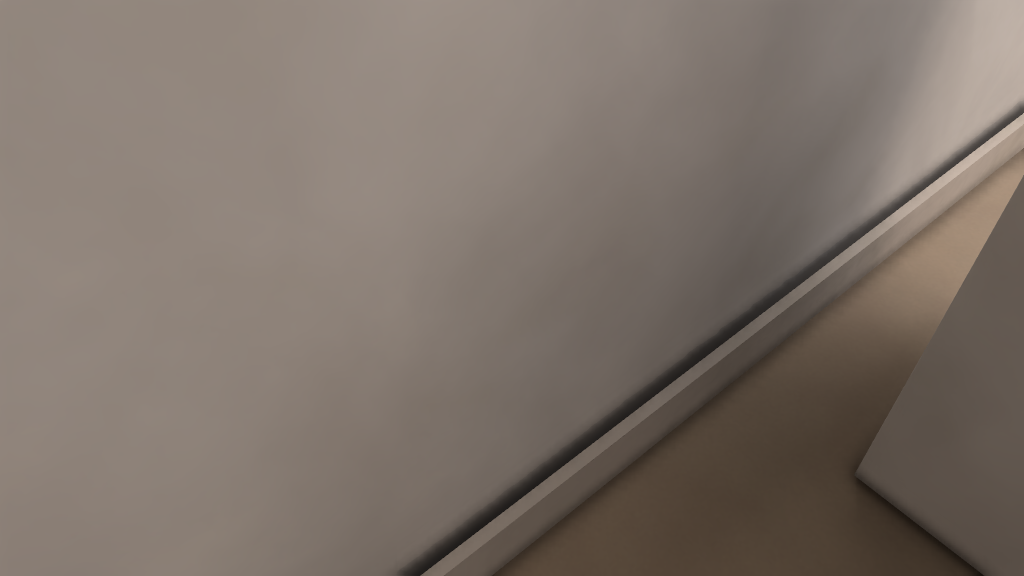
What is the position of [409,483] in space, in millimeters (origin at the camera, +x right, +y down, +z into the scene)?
(-135, 258, 854)

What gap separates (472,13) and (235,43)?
7.51 inches

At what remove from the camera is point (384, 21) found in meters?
0.49

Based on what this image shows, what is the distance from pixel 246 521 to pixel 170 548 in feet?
0.25

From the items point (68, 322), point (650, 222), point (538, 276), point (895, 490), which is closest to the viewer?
point (68, 322)

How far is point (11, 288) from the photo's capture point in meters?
0.43

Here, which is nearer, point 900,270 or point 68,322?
point 68,322

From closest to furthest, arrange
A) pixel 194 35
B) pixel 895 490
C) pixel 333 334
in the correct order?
1. pixel 194 35
2. pixel 333 334
3. pixel 895 490

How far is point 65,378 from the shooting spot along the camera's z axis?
486 mm

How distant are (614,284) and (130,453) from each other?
59.9 cm

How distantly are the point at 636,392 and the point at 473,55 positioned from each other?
2.452 ft

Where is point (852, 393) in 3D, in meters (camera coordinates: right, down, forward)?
(0.646, 0.200, 1.225)

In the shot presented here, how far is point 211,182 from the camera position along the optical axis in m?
0.47

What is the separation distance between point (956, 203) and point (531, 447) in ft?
4.12

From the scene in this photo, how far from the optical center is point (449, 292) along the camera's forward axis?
69.7 cm

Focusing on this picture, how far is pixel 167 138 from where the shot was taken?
438 millimetres

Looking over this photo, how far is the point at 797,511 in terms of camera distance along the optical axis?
108.2cm

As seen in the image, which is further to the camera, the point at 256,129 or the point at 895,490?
the point at 895,490

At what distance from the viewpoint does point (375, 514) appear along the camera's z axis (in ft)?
2.77

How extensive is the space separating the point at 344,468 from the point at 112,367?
31.1 cm

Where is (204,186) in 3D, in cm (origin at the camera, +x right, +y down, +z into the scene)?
(-22.4, -7.4, 47.1)

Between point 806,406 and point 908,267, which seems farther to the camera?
point 908,267

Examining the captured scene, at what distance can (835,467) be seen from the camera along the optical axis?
1.13 metres
